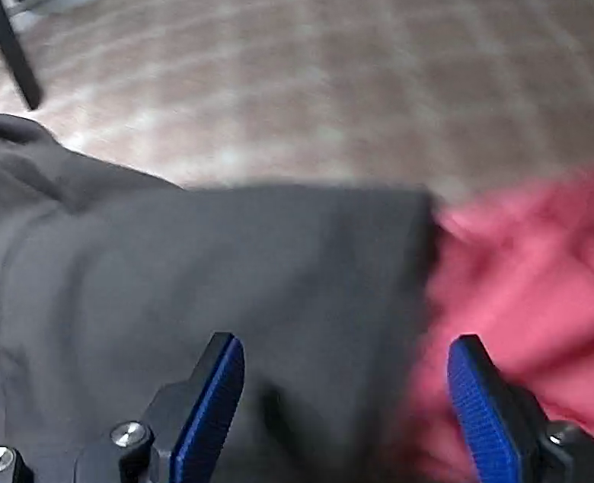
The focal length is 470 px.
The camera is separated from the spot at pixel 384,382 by 127mm.
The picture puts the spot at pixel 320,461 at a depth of 128mm.
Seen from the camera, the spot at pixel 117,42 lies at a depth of 289mm.
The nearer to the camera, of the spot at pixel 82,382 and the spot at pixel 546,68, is the spot at pixel 82,382.
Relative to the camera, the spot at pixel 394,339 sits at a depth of 129mm.
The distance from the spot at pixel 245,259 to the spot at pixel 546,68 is 186mm.
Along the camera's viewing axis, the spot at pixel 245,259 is 147mm out.
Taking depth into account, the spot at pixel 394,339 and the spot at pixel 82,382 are 110mm apart.
